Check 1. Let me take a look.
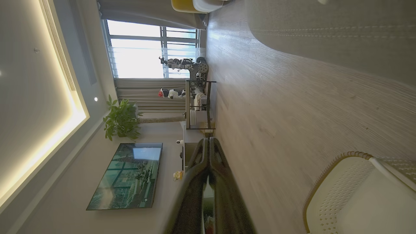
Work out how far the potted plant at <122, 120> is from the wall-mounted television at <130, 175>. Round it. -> 4 feet
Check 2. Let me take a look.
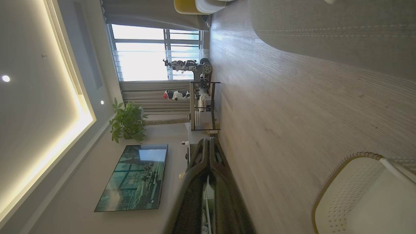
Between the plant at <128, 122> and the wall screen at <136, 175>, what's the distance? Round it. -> 4 feet
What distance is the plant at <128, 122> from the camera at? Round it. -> 10 feet
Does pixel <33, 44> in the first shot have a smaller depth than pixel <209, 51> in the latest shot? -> yep
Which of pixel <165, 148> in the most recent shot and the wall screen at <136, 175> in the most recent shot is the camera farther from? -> pixel <165, 148> in the most recent shot
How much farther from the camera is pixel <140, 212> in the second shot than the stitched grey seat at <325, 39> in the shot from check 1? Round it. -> 6 feet
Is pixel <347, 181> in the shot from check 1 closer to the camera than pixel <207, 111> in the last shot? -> yep
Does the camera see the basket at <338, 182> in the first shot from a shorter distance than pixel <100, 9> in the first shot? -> yep
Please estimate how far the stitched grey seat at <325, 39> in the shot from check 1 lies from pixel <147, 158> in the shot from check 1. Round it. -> 9 feet
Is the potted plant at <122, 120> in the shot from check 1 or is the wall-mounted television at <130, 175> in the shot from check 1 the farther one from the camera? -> the potted plant
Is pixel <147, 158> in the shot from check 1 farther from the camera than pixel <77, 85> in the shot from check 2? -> nope
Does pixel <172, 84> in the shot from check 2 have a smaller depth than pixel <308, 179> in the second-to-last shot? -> nope
